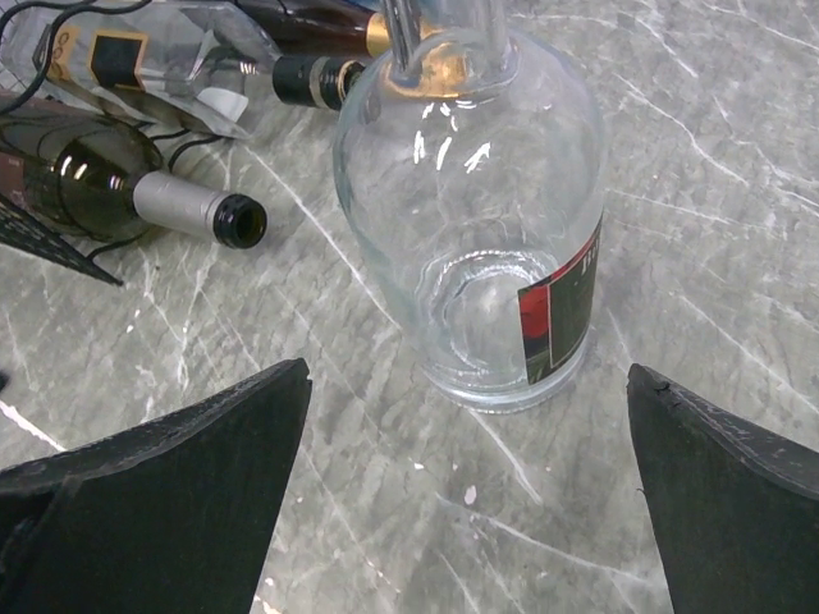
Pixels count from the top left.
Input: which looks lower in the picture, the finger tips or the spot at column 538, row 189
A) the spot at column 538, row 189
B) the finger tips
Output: B
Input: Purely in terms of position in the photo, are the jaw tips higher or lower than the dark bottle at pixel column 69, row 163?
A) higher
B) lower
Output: B
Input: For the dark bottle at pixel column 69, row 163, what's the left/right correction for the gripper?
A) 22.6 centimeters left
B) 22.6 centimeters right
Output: A
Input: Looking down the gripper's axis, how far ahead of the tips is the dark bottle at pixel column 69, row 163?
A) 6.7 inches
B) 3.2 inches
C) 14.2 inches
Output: A
